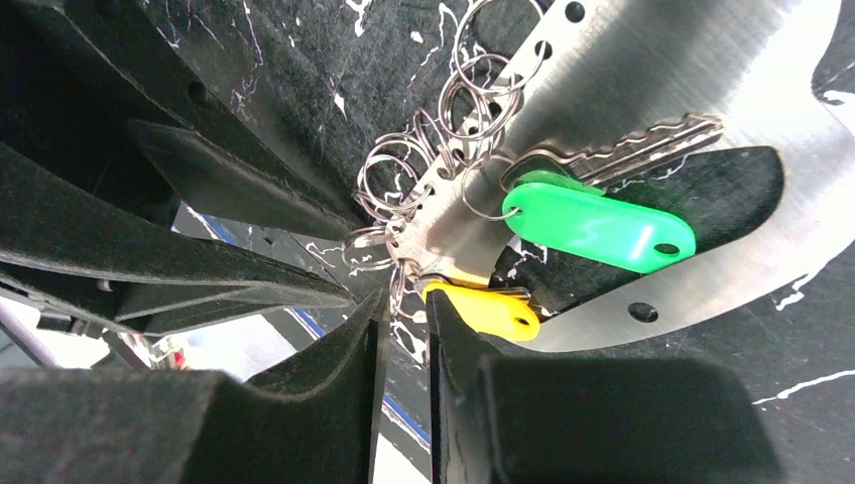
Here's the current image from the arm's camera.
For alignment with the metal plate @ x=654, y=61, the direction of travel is right.
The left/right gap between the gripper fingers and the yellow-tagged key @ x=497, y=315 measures 0.033 meters right.
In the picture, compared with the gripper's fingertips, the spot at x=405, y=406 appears lower.
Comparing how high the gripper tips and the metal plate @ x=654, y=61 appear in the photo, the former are lower.
